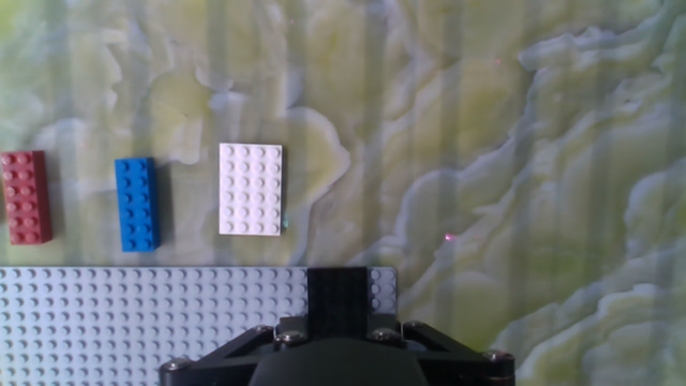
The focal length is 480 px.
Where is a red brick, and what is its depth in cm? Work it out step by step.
Position in the image: (25, 197)
Opposite edges: (22, 152), (30, 243)
Apparent size = √((30 - 22)² + (243 - 152)²) = 91 px
True size ≈ 4.6 cm
Depth = focal length · true size / apparent size = 480 · 4.6 / 91 = 24.3 cm
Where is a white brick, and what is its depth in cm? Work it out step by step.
Position in the image: (250, 188)
Opposite edges: (251, 144), (251, 235)
Apparent size = 235 - 144 = 91 px
True size ≈ 4.8 cm
Depth = focal length · true size / apparent size = 480 · 4.8 / 91 = 25.3 cm
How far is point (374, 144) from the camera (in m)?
0.253
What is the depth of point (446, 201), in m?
0.257
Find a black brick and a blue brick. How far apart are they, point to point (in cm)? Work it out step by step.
Black brick: pixel (338, 290), depth ≈ 25.0 cm
Blue brick: pixel (136, 204), depth ≈ 24.5 cm
Offset in the image plane ≈ 11.1 cm
Depth offset = 25.0 - 24.5 = 0.5 cm
Distance = √(offset in the image plane² + depth offset²) = √(11.1² + 0.5²) = 11.1 cm
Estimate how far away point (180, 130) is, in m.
0.251
